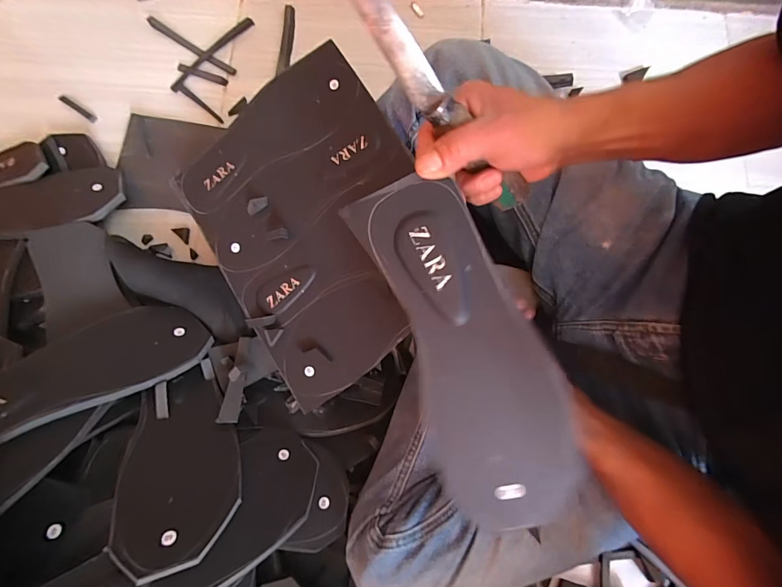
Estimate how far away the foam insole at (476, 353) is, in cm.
26.5
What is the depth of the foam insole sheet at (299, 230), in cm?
43.0
